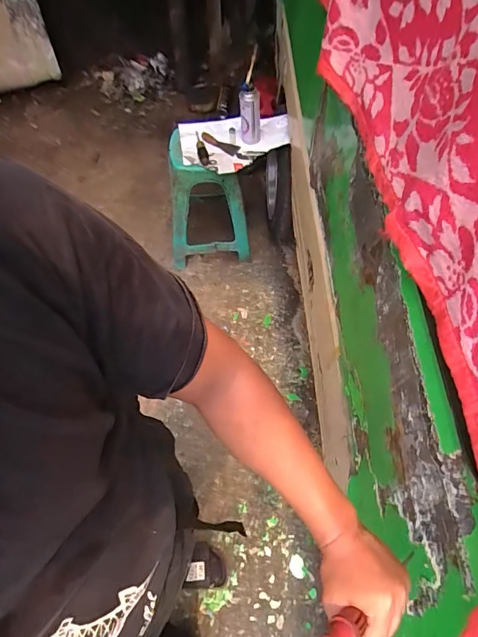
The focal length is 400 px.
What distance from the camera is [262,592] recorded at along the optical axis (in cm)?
111.8

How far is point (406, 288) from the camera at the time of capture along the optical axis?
1.739 feet

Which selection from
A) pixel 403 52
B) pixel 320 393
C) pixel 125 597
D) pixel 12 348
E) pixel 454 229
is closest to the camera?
pixel 12 348

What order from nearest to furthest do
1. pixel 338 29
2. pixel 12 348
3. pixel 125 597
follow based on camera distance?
pixel 12 348, pixel 125 597, pixel 338 29

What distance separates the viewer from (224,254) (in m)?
1.702

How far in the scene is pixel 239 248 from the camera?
5.357 feet

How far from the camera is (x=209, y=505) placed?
4.048 ft

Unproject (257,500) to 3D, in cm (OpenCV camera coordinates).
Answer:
(5.7, 56.8, 124.2)

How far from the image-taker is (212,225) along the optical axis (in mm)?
1823

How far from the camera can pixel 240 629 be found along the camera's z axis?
108.0 centimetres

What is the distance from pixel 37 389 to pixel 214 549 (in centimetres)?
115.9

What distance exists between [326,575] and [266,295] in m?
1.251

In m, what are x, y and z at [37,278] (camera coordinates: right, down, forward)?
(-0.104, -0.021, 0.211)

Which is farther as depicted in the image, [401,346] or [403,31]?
[403,31]

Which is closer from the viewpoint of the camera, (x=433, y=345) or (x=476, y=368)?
(x=476, y=368)

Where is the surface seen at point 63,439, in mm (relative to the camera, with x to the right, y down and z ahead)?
(-95, 66, 219)

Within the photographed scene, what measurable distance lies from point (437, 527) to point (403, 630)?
17.8 cm

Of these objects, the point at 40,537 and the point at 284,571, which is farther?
the point at 284,571

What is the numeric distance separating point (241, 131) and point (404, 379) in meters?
1.104

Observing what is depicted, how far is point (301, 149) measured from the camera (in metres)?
1.375

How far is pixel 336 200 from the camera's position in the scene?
34.02 inches

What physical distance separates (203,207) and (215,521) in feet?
4.067

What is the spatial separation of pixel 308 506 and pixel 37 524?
0.276 metres
